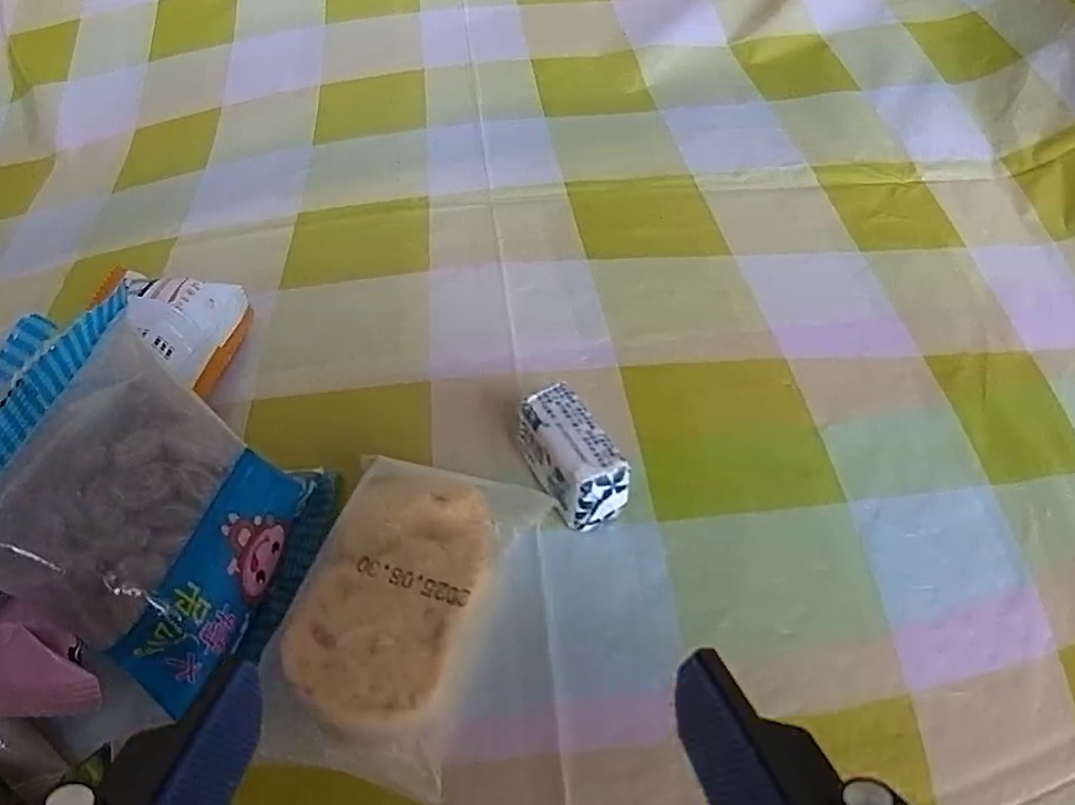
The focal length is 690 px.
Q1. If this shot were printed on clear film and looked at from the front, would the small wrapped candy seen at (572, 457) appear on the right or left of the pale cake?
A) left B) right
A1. B

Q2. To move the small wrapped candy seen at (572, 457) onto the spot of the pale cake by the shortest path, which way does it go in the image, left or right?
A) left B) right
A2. A

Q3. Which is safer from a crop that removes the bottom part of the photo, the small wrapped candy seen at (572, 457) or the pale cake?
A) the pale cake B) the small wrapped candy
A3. B

